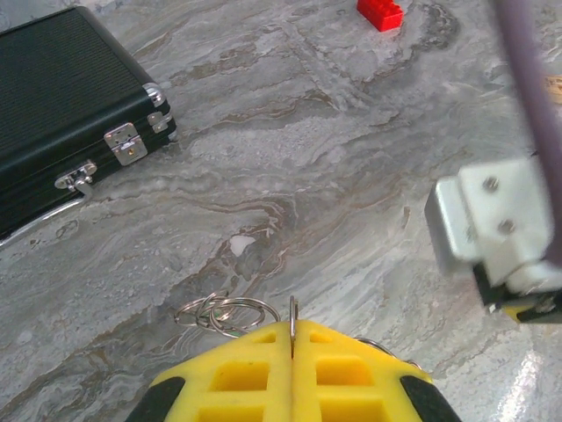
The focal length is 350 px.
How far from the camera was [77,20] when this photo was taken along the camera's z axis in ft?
1.208

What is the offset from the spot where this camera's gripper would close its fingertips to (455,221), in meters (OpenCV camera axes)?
(0.066, -0.031, 0.043)

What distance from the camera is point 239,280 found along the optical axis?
282mm

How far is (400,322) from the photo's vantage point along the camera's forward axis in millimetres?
262

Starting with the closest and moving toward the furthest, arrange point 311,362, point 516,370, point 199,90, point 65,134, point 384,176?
point 311,362 < point 516,370 < point 65,134 < point 384,176 < point 199,90

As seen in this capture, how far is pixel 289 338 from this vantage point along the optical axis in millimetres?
80

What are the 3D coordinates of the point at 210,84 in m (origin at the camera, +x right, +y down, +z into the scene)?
(-0.089, -0.150, 0.408)

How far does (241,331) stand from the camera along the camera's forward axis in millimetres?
261

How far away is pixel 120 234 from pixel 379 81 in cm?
32.5

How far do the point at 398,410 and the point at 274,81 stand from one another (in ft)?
1.313

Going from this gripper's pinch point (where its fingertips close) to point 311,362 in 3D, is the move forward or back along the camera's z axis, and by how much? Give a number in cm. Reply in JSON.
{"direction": "back", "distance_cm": 2.4}

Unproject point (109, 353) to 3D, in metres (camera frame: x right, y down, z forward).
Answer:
(-0.131, 0.106, 0.255)

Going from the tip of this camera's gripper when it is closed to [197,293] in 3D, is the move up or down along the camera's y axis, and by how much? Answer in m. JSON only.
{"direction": "down", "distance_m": 0.031}

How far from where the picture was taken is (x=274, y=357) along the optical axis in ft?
0.234

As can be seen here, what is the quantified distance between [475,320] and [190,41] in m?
0.452

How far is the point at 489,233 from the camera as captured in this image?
0.423 feet

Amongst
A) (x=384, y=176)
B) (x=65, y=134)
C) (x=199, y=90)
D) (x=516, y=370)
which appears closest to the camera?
(x=516, y=370)

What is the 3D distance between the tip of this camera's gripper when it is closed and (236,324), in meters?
0.183

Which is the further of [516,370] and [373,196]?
[373,196]

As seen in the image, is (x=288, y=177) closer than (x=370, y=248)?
No

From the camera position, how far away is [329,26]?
46.2 centimetres

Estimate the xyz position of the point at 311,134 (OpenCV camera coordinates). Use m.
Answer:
(0.027, -0.081, 0.363)

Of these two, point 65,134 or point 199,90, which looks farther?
point 199,90

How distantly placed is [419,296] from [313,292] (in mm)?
84

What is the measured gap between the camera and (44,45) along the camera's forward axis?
1.134 feet

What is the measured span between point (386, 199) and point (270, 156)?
0.121 meters

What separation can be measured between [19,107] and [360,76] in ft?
1.138
